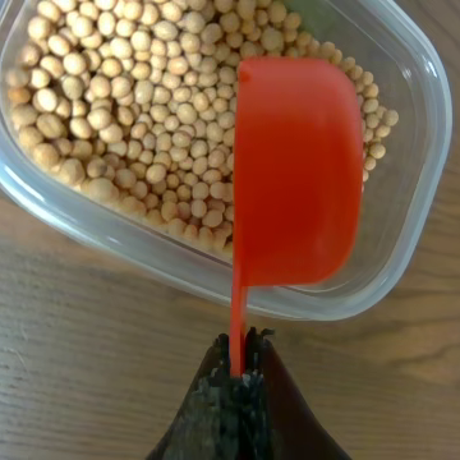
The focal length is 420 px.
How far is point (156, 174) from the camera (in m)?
0.144
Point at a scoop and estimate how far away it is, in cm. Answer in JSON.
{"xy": [299, 129], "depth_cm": 9.2}
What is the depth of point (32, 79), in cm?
11.5
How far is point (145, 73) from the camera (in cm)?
13.7
